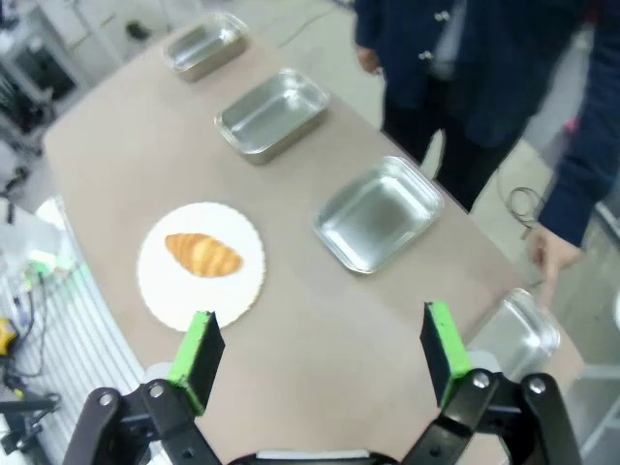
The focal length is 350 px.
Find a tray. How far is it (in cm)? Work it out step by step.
Position in the image: (386, 208)
Endpoints: (353, 183), (403, 244)
Apparent span = sqrt((403 - 353)^2 + (244 - 183)^2) = 79 px
Real span ≈ 12.8 cm
Distance from the camera = focal length * real span / apparent span = 350 * 12.8 / 79 = 56.7 cm
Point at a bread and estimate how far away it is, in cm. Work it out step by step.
Position in the image: (201, 254)
Endpoints: (204, 234), (204, 276)
Apparent span = 276 - 234 = 42 px
Real span ≈ 6.6 cm
Distance from the camera = focal length * real span / apparent span = 350 * 6.6 / 42 = 55.0 cm
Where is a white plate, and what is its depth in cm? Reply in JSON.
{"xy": [175, 294], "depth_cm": 55.5}
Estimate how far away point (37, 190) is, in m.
1.717
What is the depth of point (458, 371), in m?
0.092
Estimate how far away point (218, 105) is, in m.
0.680
